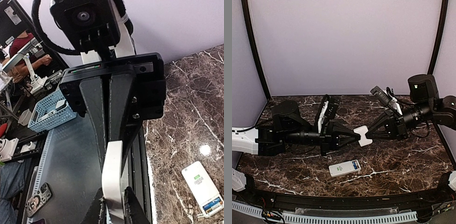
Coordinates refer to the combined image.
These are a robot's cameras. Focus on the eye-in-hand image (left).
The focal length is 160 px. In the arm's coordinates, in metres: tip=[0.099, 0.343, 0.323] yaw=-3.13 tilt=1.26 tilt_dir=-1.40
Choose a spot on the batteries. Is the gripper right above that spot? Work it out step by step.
Batteries: at (213, 205)
Spot straight below the gripper: (115, 193)
Error right in the image ≈ 0.093 m
Error up in the image ≈ 0.011 m (as if seen from straight overhead; perspective puts the point's pixel below the landing spot)
Image right, in the arm's axes = (cos(yaw), sin(yaw)) = (cos(-3.13), sin(-3.13)) = (-1.000, -0.012)
Image up, in the arm's axes = (-sin(yaw), cos(yaw)) = (0.012, -1.000)
Move = error right · image right + error up · image up = 0.093 · (-1.000, -0.012) + 0.011 · (0.012, -1.000) = (-0.093, -0.012) m
Goal = tip + move = (0.099, 0.343) + (-0.093, -0.012) = (0.006, 0.331) m
Length of the move = √((-0.093)² + (-0.012)²) = 0.094 m
Lined up (within 0.02 m)? 0.094 ≥ 0.02, so no
